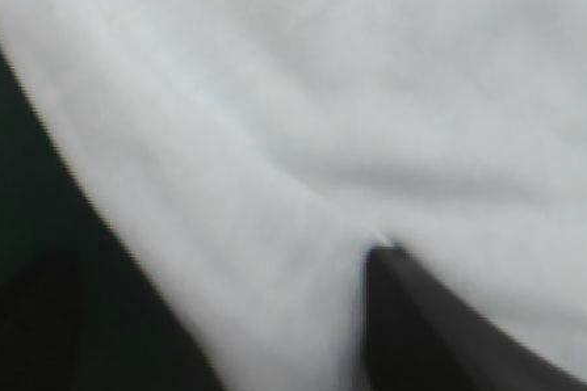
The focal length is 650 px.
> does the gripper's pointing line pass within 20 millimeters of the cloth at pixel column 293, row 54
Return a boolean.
False
